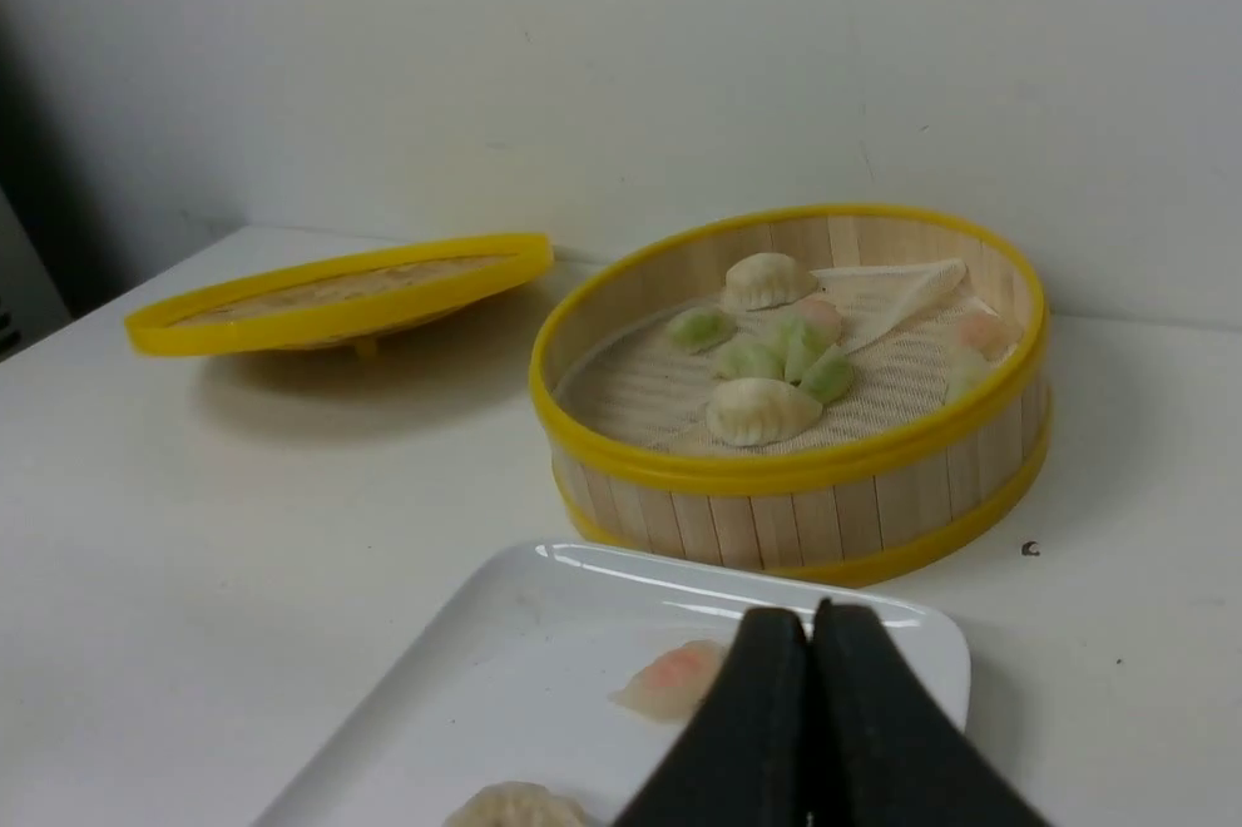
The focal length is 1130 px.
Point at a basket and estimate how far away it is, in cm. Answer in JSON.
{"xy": [837, 515], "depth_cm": 49.4}
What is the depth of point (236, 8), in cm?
83.9
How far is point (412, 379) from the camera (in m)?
0.726
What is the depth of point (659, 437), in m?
0.581
